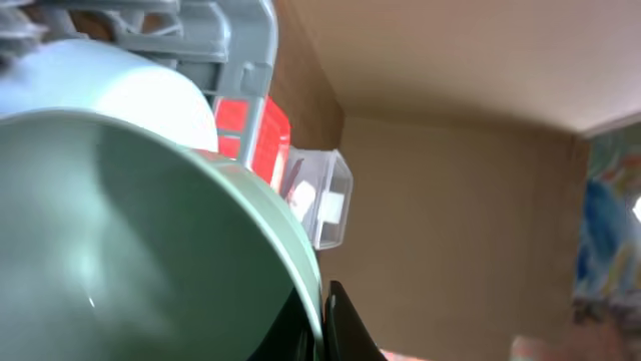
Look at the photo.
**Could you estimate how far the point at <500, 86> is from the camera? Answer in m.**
approx. 0.744 m

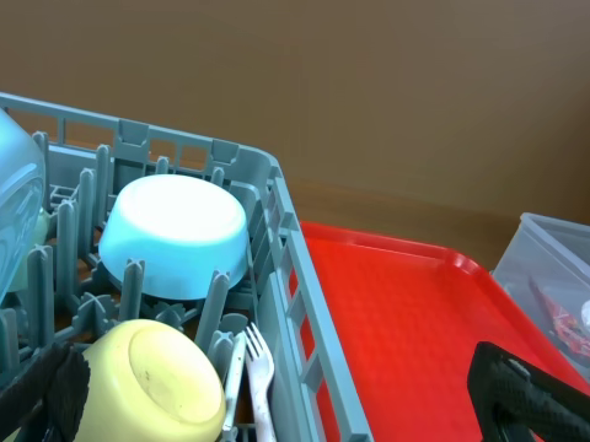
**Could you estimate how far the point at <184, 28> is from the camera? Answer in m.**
approx. 0.516 m

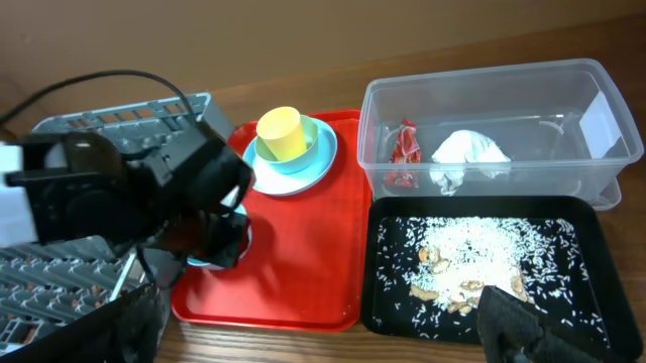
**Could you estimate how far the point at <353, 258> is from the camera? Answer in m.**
approx. 0.467 m

